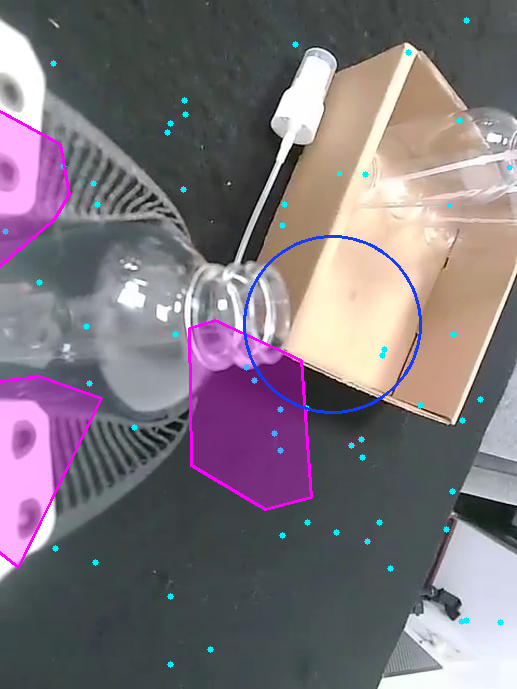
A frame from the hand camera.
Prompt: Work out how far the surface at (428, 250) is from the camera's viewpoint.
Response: 0.332 meters.

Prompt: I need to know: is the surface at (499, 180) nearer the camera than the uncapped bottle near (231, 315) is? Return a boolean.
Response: False

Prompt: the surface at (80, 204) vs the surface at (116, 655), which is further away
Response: The surface at (116, 655).

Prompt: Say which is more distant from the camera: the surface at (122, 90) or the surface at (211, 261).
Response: The surface at (211, 261).

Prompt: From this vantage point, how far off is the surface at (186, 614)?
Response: 0.272 meters.

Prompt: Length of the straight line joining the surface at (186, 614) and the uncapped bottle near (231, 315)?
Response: 0.220 meters.

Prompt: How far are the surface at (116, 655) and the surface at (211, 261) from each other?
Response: 0.209 meters.

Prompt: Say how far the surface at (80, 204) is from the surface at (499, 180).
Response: 0.204 meters.

